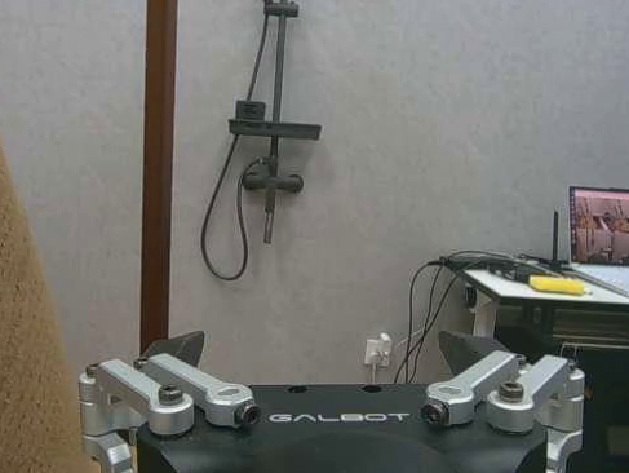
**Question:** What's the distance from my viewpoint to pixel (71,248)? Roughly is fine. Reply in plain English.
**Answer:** 1.7 m, roughly.

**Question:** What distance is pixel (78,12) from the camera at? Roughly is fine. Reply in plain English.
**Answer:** I'd say 1.6 m.

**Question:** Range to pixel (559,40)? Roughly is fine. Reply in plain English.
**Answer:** Depth: 1.6 m.

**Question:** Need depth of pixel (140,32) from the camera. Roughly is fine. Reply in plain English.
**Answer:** Maybe 1.5 m.

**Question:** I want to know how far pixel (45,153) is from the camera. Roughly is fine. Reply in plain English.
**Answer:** Roughly 1.6 m.

